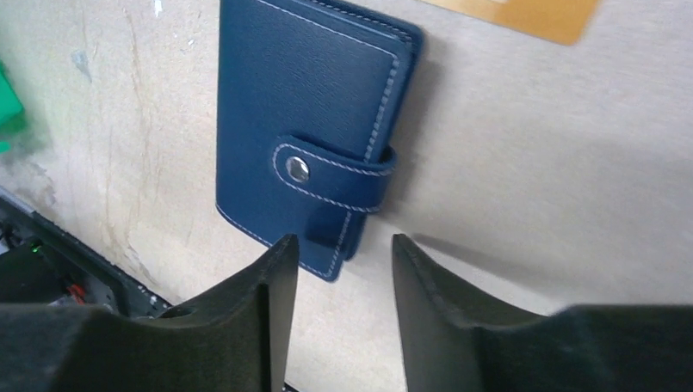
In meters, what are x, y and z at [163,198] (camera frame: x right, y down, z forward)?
(-0.116, 0.001, 0.238)

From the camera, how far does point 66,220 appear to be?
0.34m

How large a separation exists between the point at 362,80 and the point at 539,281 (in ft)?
0.32

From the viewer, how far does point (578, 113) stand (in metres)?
0.11

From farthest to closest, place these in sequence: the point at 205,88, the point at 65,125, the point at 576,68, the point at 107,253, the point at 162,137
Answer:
the point at 107,253 > the point at 65,125 > the point at 162,137 > the point at 205,88 > the point at 576,68

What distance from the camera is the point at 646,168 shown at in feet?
0.34

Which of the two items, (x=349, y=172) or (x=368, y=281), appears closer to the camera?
(x=349, y=172)

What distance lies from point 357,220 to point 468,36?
72 mm

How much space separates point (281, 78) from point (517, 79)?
7.6 cm

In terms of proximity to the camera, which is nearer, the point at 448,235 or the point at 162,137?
the point at 448,235

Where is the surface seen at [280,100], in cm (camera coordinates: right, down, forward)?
(-2.3, -3.4, 13.2)

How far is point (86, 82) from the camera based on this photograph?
225 mm

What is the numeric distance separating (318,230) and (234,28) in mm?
79

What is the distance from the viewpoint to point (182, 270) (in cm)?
26.7

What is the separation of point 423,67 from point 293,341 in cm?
18.5

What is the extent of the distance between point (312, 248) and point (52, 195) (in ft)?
0.97

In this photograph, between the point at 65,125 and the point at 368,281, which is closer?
the point at 368,281

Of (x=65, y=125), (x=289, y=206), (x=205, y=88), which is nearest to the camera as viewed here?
(x=289, y=206)

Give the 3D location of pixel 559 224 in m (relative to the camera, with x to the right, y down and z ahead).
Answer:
(0.071, 0.010, 0.124)

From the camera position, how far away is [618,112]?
0.337 ft

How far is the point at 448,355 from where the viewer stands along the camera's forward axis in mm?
68

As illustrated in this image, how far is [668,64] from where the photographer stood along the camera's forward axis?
0.306ft

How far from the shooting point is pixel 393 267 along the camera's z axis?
5.81 inches
